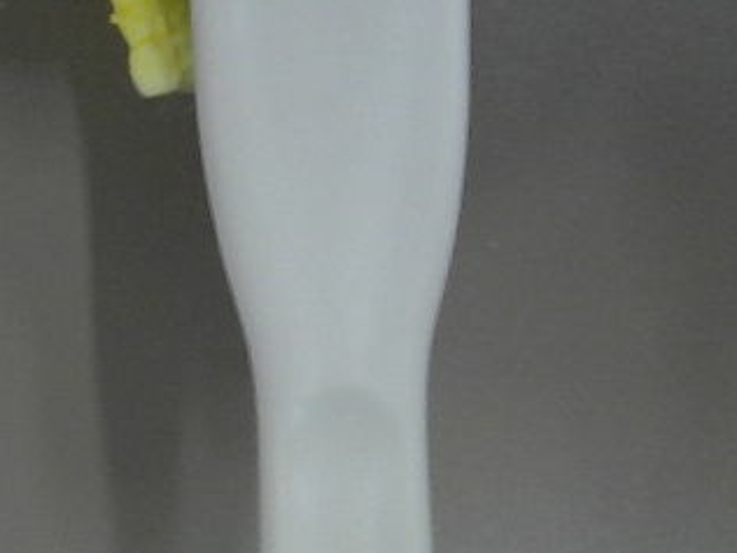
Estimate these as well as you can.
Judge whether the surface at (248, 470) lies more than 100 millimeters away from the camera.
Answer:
Yes.
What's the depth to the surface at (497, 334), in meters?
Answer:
0.226 meters, roughly.
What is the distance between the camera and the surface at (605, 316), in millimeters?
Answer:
229 millimeters or so.
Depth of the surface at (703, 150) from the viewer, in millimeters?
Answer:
Looks like 228 millimeters.
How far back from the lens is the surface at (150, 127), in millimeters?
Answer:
I'd say 210 millimeters.
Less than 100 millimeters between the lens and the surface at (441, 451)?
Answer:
No.
